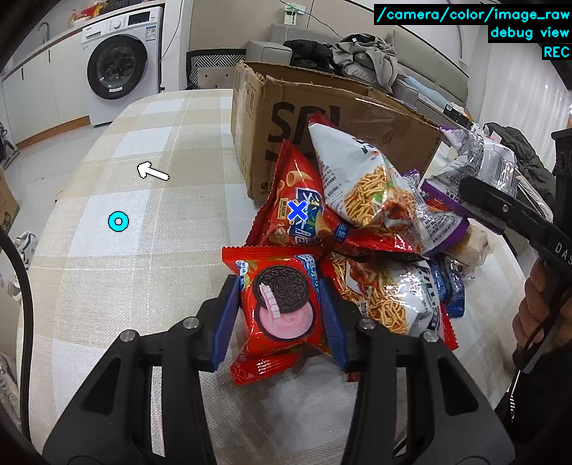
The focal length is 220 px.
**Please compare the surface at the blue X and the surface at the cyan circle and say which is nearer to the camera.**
The surface at the blue X.

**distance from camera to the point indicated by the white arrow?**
~0.263 meters.

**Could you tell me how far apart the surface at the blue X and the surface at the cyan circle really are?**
~0.195 meters.

